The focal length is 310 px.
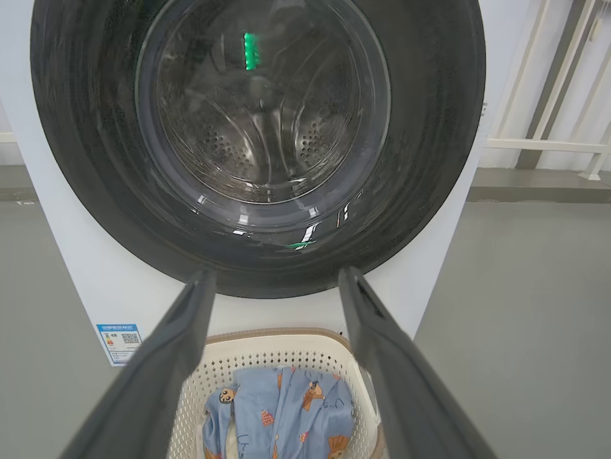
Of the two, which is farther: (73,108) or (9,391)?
(9,391)

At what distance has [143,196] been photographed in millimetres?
373

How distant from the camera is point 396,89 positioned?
0.35 metres

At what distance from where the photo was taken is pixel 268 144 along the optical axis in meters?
0.43

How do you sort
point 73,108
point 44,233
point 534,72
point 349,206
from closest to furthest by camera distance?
point 73,108
point 349,206
point 44,233
point 534,72

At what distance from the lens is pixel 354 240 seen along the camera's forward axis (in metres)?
0.43

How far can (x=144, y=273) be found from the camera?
1.465 ft

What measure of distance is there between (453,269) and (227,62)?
81.3 centimetres

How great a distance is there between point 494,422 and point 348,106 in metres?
0.57

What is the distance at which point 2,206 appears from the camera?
1042 millimetres

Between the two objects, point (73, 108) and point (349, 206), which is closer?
point (73, 108)

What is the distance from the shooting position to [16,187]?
1.02m

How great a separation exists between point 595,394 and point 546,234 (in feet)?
2.18

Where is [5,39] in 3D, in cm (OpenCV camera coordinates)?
(-30.2, -19.2, 27.9)

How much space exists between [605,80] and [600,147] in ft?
0.93

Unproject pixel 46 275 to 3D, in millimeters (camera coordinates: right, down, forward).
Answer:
(-674, 120, 767)

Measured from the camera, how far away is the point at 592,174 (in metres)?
1.43

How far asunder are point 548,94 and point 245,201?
58.91 inches

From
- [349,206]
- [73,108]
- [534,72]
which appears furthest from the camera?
[534,72]

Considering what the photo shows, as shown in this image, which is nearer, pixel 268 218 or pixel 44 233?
pixel 268 218

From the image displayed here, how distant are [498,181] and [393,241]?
1209 mm

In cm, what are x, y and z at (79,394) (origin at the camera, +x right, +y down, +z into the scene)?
(-39.7, 29.1, 52.2)

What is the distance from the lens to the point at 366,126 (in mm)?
405
